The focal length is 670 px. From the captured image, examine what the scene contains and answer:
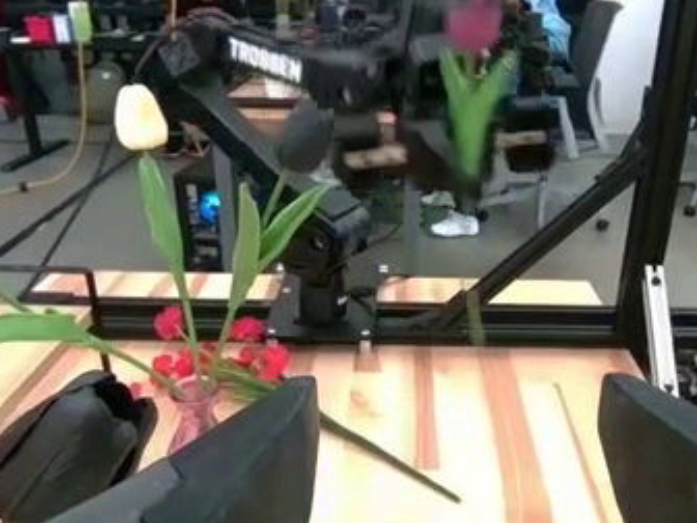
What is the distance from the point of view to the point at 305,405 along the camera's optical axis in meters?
0.094

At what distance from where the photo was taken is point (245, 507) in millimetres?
70

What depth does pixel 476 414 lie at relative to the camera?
65.8cm

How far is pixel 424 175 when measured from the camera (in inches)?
21.05

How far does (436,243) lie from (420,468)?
8.201ft

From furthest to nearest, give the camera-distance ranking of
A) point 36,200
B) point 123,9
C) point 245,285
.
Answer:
point 123,9
point 36,200
point 245,285

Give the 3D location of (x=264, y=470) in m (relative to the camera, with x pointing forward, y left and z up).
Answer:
(0.076, 0.009, -0.024)

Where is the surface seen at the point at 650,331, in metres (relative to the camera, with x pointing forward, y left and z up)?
(0.698, -0.327, -0.075)

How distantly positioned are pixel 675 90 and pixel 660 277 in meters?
0.200

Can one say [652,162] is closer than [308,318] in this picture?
Yes

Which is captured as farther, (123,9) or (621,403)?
(123,9)

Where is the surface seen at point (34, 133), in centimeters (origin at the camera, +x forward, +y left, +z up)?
(461.1, 204.9, 83.1)

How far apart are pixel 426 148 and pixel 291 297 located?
373mm

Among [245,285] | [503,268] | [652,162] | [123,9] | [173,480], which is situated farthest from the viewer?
[123,9]

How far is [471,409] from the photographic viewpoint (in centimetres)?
66.2

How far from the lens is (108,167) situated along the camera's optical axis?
431.0 cm

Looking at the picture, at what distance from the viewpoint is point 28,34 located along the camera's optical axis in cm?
408.8

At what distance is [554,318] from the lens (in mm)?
803

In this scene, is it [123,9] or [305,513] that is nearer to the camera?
[305,513]

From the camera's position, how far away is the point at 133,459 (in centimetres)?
18.2

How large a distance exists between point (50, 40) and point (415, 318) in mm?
3990

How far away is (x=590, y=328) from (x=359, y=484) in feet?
1.216

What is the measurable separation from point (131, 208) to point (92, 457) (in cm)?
374.4
